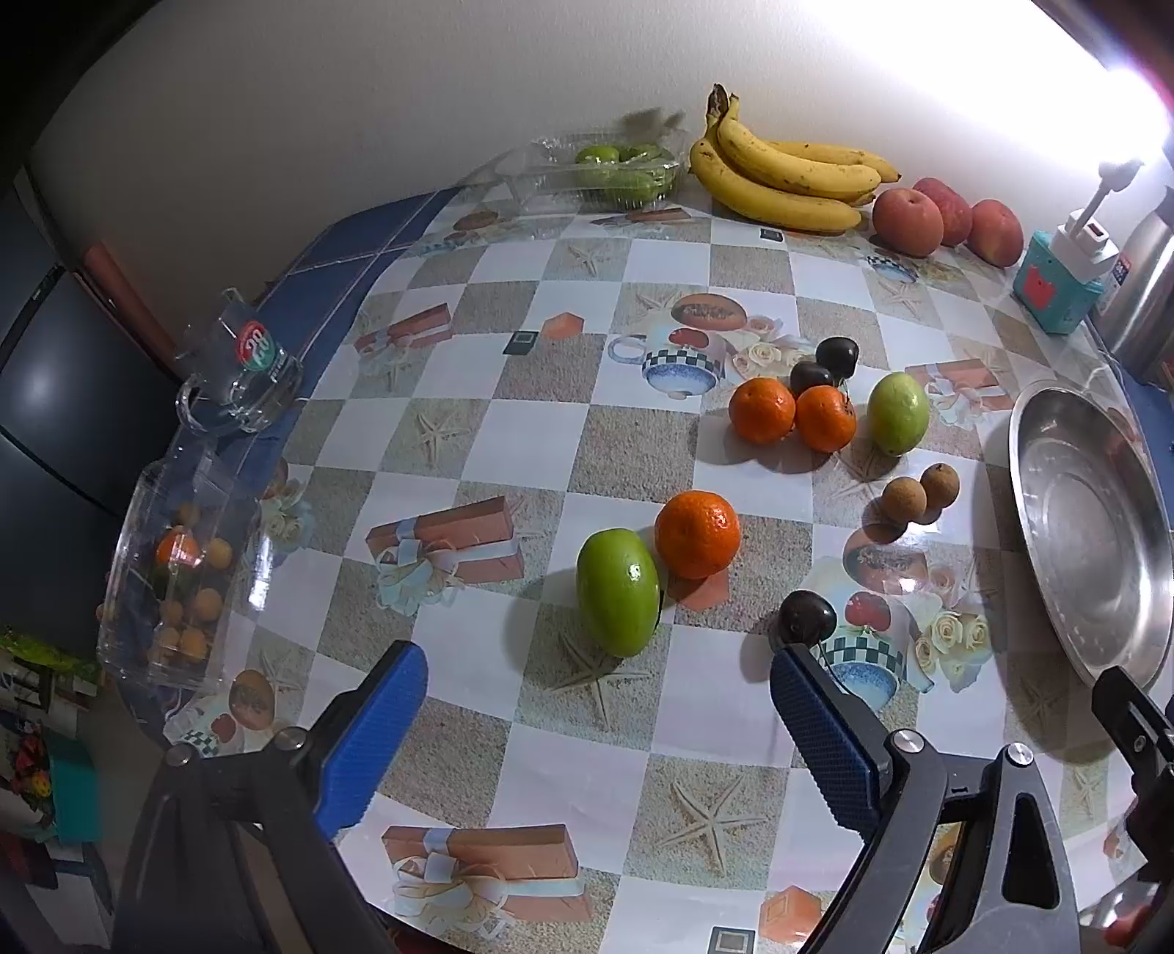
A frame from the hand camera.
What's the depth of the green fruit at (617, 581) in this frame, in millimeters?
184
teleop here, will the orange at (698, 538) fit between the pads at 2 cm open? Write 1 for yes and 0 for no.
0
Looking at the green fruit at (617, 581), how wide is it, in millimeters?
35
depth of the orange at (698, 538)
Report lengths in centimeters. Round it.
19
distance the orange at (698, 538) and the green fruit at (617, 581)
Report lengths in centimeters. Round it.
4
